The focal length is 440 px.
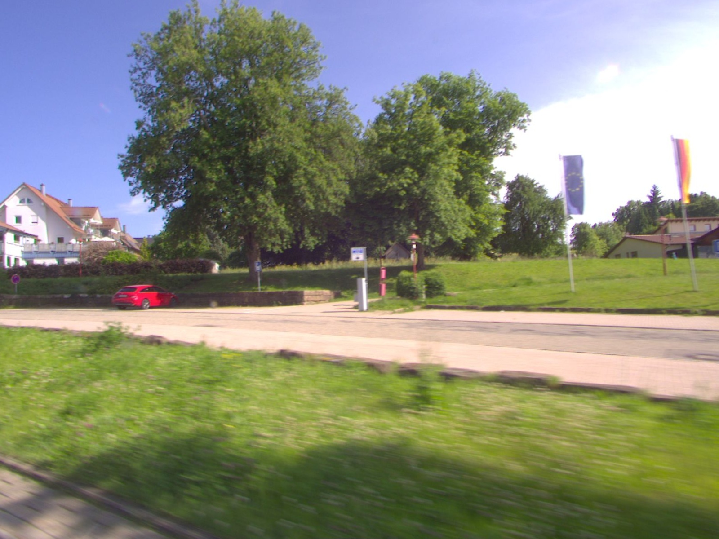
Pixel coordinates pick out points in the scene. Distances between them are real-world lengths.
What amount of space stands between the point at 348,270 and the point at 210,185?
13766mm

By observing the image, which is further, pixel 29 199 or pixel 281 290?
pixel 29 199

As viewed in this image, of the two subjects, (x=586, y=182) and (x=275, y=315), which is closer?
(x=275, y=315)

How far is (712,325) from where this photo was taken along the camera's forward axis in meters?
14.9

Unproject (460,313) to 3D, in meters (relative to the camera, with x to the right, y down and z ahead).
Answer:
(4.86, 2.05, 21.35)

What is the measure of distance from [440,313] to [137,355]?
16732mm

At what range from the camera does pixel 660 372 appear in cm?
736

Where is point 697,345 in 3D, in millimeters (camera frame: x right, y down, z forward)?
(8153, 1770, 10821)

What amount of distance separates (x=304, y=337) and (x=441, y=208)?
20.4 m

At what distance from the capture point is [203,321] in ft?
57.2

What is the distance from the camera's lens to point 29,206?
6309cm

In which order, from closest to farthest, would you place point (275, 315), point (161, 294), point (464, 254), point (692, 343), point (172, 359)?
point (172, 359)
point (692, 343)
point (275, 315)
point (161, 294)
point (464, 254)

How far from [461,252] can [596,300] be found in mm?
27807

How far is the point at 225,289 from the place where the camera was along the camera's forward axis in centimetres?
3035

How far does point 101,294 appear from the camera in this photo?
31441 millimetres

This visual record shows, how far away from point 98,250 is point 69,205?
1384 inches

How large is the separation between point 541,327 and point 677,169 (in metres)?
12.3

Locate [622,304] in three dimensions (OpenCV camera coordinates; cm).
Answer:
(1208, 154, 2056)

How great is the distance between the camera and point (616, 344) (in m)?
11.3

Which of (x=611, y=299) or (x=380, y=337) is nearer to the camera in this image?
(x=380, y=337)

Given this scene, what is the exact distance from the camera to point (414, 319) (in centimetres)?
1855

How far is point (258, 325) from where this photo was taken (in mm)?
15995

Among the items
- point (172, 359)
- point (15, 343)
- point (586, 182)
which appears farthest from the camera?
point (586, 182)
